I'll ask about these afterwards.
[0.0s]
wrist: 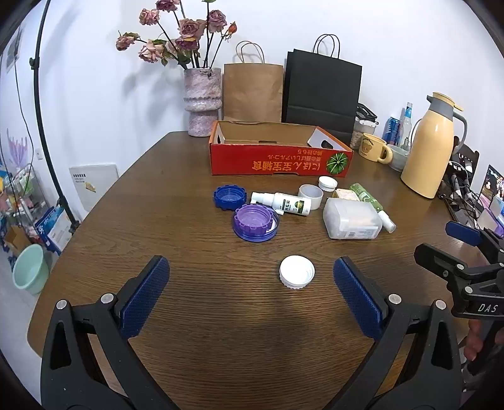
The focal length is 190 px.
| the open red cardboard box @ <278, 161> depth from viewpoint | 395 mm |
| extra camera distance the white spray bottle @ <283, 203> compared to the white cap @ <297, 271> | 96 mm |
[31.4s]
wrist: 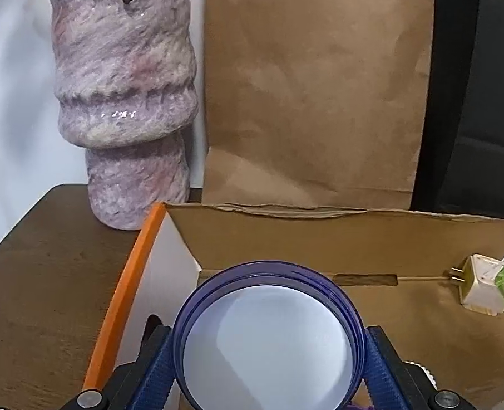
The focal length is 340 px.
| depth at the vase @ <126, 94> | 238 mm |
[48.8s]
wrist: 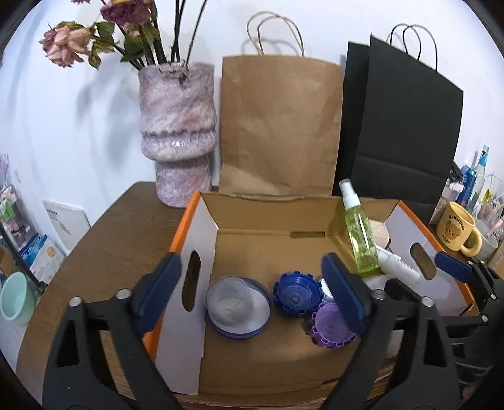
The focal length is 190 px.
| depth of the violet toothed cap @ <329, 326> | 144 mm |
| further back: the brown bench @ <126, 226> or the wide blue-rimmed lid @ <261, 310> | The brown bench |
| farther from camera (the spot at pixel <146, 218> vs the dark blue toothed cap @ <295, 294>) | The spot at pixel <146, 218> |
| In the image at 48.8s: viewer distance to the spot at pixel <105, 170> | 423 mm |
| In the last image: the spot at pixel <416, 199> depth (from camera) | 272 mm |
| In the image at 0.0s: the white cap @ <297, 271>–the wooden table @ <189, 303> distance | 123 mm |
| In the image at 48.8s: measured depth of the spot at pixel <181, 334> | 116 mm |
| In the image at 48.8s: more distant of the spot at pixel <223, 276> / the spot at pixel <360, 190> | The spot at pixel <360, 190> |
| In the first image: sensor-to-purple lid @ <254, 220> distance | 267 mm |
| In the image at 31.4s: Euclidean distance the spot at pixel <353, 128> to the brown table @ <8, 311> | 331 mm |
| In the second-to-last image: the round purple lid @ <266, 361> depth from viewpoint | 112 mm |
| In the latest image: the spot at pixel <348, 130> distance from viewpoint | 264 mm |
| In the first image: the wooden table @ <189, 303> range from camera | 178 mm |
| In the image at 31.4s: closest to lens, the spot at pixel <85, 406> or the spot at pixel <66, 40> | The spot at pixel <85, 406> |
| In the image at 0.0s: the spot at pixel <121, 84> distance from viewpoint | 566 mm |
